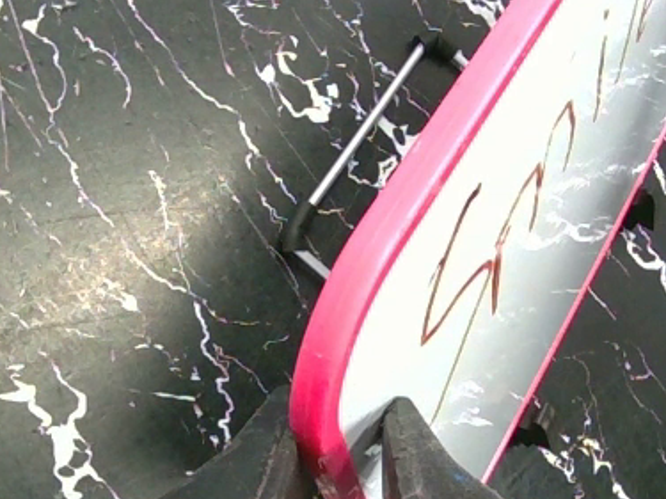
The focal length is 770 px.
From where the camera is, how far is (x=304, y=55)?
15.42 inches

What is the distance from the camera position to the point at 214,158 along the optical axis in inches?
14.20

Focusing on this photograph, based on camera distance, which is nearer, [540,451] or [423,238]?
[423,238]

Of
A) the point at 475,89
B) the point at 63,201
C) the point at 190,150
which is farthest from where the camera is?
the point at 190,150

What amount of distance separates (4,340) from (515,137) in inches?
9.48

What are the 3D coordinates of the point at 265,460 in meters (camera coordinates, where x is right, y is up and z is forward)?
(-0.009, -0.028, 0.101)

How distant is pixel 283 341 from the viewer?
1.163 ft

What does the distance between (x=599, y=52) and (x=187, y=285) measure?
214 mm

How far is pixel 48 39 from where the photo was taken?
34.3cm

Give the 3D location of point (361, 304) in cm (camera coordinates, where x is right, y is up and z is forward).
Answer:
(0.4, -0.8, 10.5)

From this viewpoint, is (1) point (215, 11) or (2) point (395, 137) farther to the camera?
(2) point (395, 137)

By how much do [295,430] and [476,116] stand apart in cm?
5.4

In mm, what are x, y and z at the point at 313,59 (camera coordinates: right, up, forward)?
(-9, 94, 393)

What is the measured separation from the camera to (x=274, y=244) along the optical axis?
1.192 feet

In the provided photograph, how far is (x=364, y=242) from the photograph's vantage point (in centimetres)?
10.6

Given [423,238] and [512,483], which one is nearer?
[423,238]

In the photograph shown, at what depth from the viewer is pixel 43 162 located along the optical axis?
0.330 meters

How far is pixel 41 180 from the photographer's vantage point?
32.9 centimetres

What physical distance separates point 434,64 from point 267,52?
9.5 centimetres

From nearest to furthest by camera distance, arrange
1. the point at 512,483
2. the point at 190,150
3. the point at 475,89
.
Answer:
1. the point at 475,89
2. the point at 190,150
3. the point at 512,483

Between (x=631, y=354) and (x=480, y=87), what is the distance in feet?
1.190

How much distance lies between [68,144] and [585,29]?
0.793 ft

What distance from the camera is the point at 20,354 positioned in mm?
310
